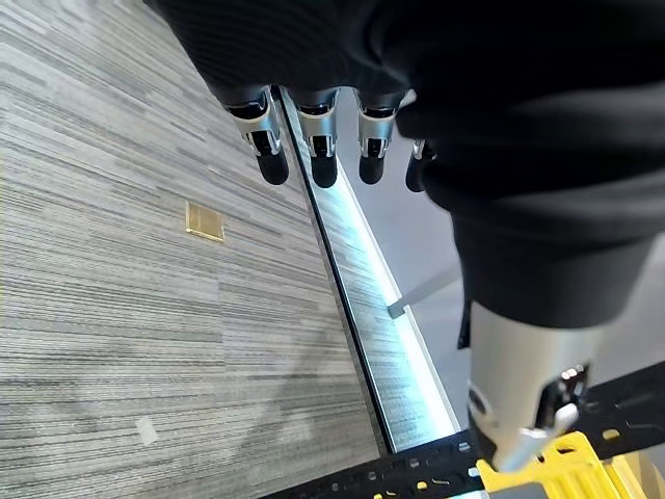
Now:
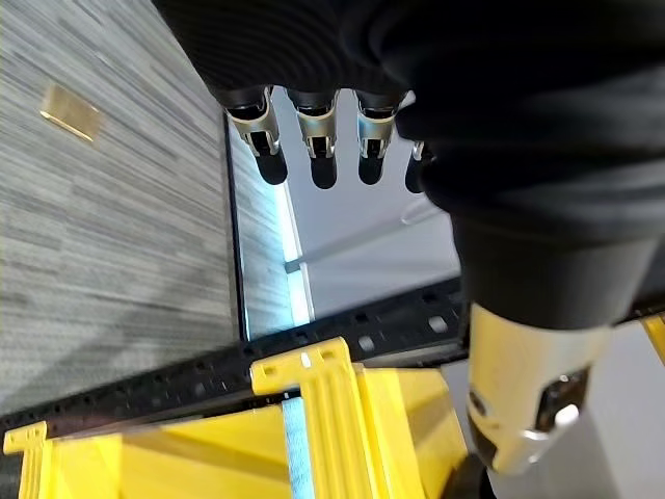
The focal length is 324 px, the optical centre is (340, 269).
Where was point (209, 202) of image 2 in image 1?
[313, 266]
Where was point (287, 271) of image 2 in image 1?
[392, 316]
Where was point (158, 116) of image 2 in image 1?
[261, 204]
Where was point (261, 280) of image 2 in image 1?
[373, 330]
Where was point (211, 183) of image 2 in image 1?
[310, 248]
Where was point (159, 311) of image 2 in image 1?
[301, 380]
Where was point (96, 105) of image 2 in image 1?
[218, 210]
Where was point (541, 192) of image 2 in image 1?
on the gripper
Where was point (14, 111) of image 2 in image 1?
[167, 234]
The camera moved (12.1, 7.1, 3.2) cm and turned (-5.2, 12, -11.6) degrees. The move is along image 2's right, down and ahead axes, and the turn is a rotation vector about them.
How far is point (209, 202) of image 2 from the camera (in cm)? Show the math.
Match in image 1: (313, 266)
Lens distortion: small
With the camera's turn undone = (313, 266) rotated by (5.2, -12, 11.6) degrees = (247, 223)
Disparity in x = 247 − 209 = 38 px
Pixels from centre = 247 − 340 = -93 px
Depth = (focal length × move right − pixels from centre × move ahead) ÷ disparity = (324 × 12.1 − (-93) × 3.2) ÷ 38 = (3920.4 − (-297.6)) ÷ 38 = 4218 ÷ 38 = 111.0 cm
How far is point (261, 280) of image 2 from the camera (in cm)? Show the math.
Match in image 1: (373, 330)
Lens distortion: small
With the camera's turn undone = (373, 330) rotated by (5.2, -12, 11.6) degrees = (295, 299)
Disparity in x = 295 − 261 = 34 px
Pixels from centre = 295 − 340 = -45 px
Depth = (focal length × move right − pixels from centre × move ahead) ÷ disparity = (324 × 12.1 − (-45) × 3.2) ÷ 34 = (3920.4 − (-144)) ÷ 34 = 4064.4 ÷ 34 = 119.5 cm
